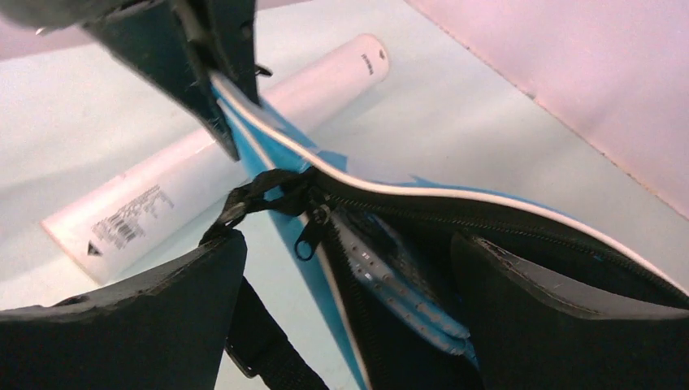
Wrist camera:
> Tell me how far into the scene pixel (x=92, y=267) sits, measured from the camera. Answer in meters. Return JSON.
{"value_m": 0.247}
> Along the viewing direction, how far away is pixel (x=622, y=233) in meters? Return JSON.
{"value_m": 0.408}
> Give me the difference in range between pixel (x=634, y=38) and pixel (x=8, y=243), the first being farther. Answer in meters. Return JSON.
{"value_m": 0.129}
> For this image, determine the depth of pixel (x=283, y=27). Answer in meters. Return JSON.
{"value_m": 0.541}
